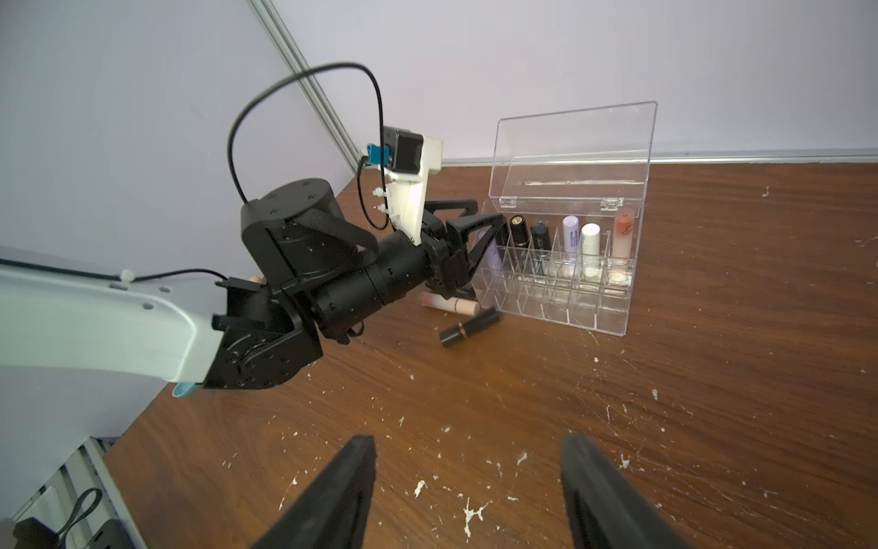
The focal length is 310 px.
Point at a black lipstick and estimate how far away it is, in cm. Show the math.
Pixel: (468, 327)
Endpoints: (441, 343), (498, 311)
Size in the image = √((498 - 441)² + (343 - 311)²) = 65 px
Physical size ≈ 8.2 cm
Depth = focal length · physical size / size in the image = 310 · 8.2 / 65 = 39.1 cm
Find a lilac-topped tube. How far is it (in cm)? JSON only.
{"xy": [494, 256], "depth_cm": 38.7}
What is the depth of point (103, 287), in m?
0.177
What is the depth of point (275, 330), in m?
0.236
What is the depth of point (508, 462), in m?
0.303
